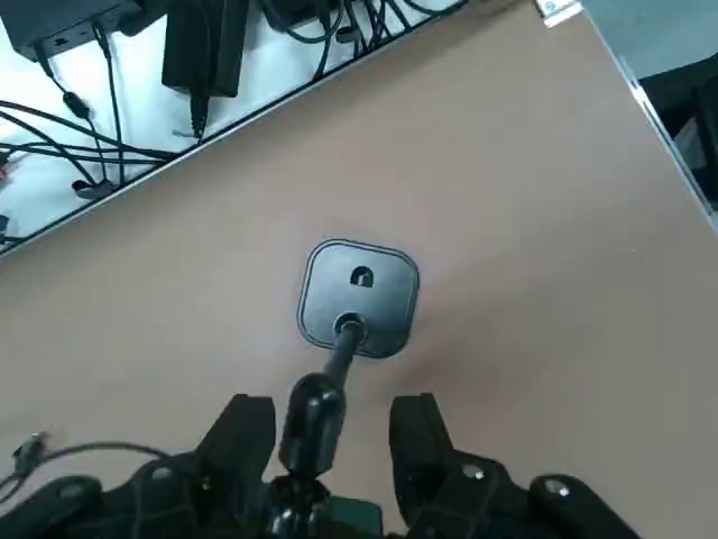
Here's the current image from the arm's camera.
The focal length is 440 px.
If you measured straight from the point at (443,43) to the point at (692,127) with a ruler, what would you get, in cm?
Straight line: 49.3 centimeters.
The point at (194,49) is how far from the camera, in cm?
It's roughly 45.9 centimeters from the lens.
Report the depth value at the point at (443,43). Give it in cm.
The point at (443,43) sits about 50.5 centimeters away.
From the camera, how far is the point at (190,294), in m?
Estimated at 0.496 meters.
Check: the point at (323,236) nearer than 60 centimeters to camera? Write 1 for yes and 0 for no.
1
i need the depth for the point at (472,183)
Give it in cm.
49.6 centimeters from the camera.
